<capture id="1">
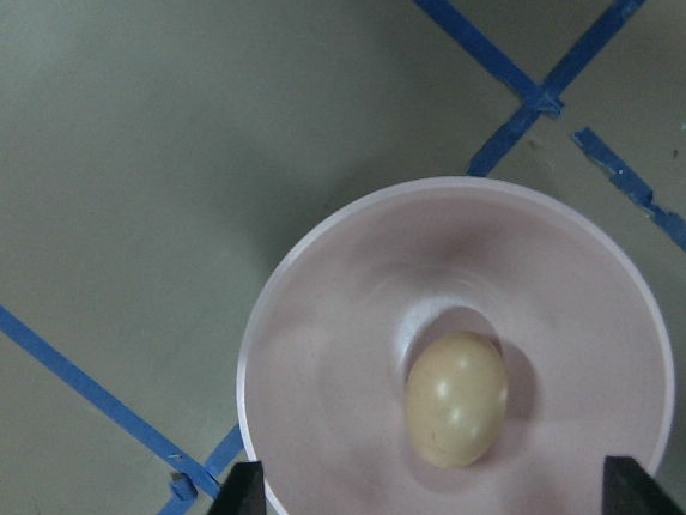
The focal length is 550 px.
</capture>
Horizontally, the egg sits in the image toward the right.
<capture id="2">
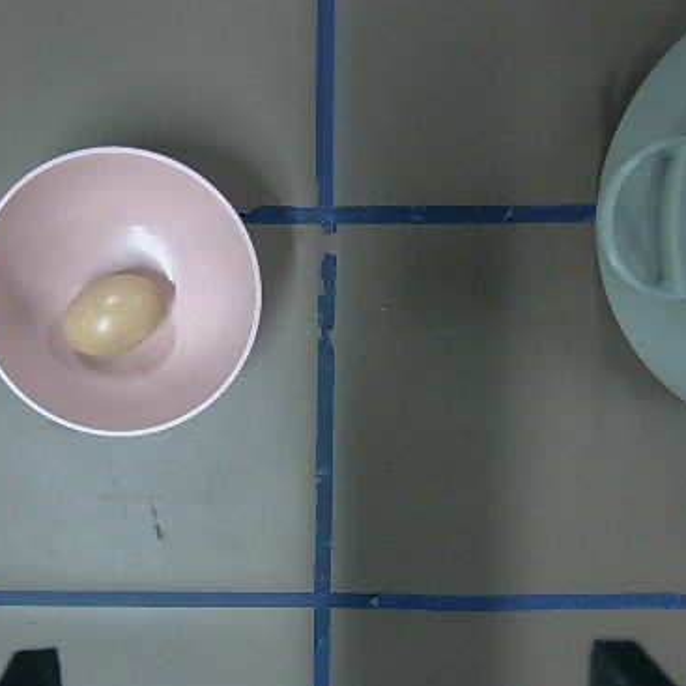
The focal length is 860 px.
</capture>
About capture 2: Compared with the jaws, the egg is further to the left in the image.
